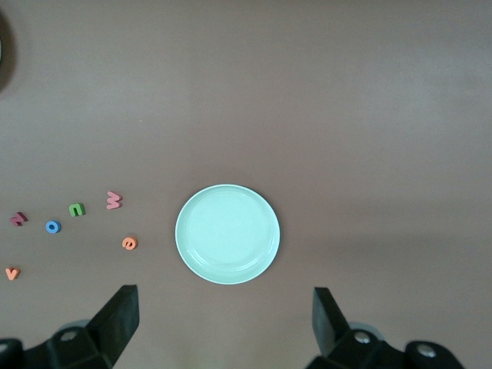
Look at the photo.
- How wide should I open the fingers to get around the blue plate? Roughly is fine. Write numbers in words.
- twenty centimetres
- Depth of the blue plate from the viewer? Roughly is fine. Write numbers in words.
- fifty-eight centimetres
